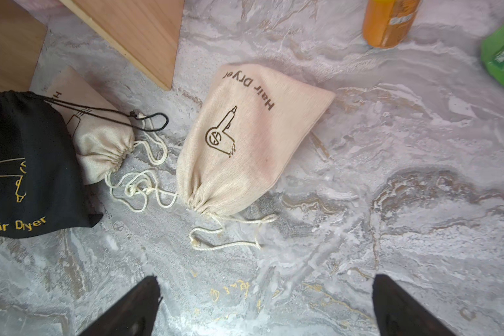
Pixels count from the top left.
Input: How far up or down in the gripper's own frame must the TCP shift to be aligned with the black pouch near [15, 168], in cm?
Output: Move 6.1 centimetres down.
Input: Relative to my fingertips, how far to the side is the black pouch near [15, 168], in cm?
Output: It's 36.5 centimetres left.
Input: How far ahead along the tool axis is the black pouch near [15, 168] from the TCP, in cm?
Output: 21.9 centimetres more.
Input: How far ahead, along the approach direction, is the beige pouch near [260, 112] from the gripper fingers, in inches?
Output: 8.6 inches.
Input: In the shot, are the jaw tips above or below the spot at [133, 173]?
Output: The jaw tips appear below the spot at [133, 173] in the shot.
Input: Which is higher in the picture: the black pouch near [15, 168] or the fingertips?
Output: In the picture, the black pouch near [15, 168] appears higher than the fingertips.
